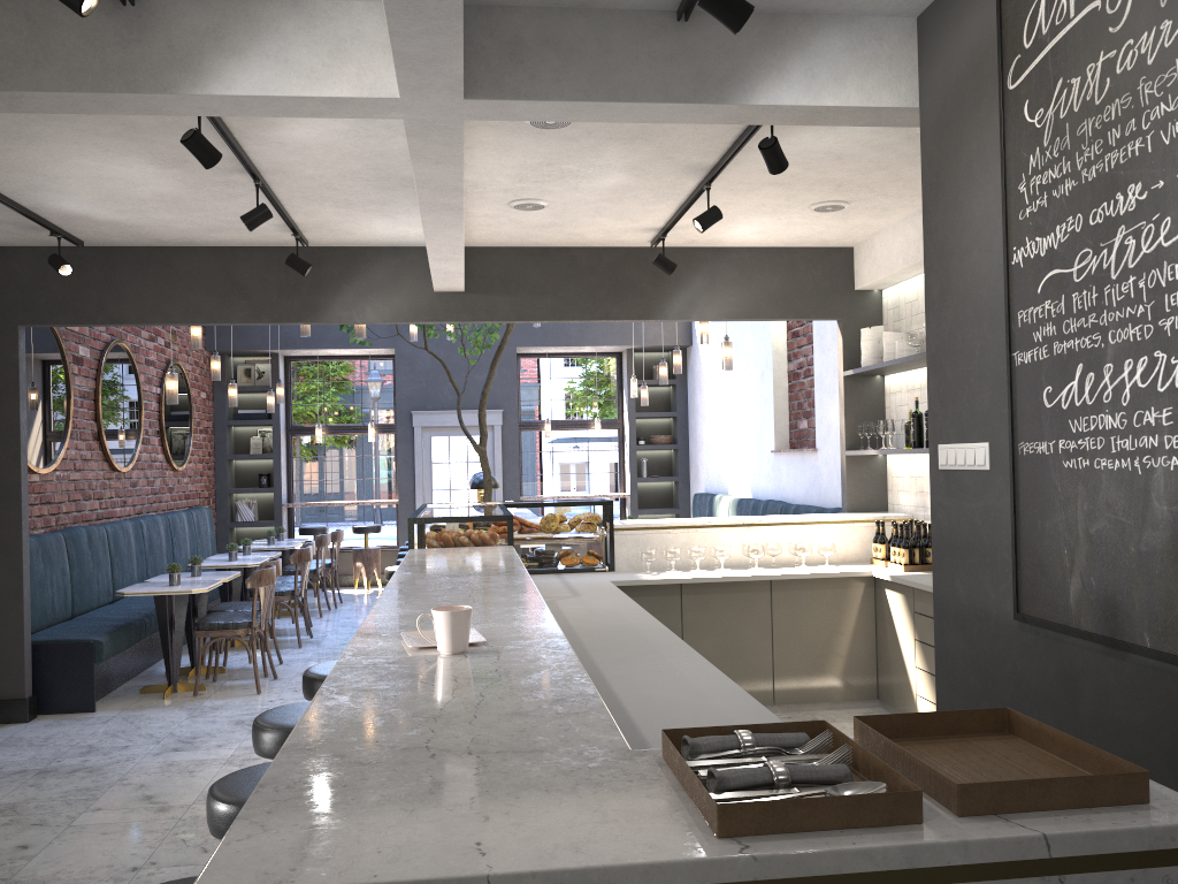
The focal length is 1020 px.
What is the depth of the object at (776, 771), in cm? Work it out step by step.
Opposite edges: (707, 780), (851, 771)
Actual size: about 17.2 cm
Size in pixels = sqrt((851 - 707)^2 + (780 - 771)^2) = 144 px
Distance from the camera = focal length * actual size / size in pixels = 1020 * 17.2 / 144 = 121.8 cm
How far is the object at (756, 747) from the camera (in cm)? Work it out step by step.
Opposite edges: (681, 747), (831, 738)
Actual size: about 19.6 cm
Size in pixels = sqrt((831 - 681)^2 + (747 - 738)^2) = 150 px
Distance from the camera = focal length * actual size / size in pixels = 1020 * 19.6 / 150 = 133.3 cm
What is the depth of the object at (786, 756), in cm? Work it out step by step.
Opposite edges: (691, 767), (851, 751)
Actual size: about 19.9 cm
Size in pixels = sqrt((851 - 691)^2 + (767 - 751)^2) = 161 px
Distance from the camera = focal length * actual size / size in pixels = 1020 * 19.9 / 161 = 126.1 cm
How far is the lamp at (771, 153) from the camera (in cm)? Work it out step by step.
Opposite edges: (770, 126), (787, 167)
Actual size: about 18.5 cm
Size in pixels = sqrt((787 - 770)^2 + (167 - 126)^2) = 44 px
Distance from the camera = focal length * actual size / size in pixels = 1020 * 18.5 / 44 = 428.9 cm
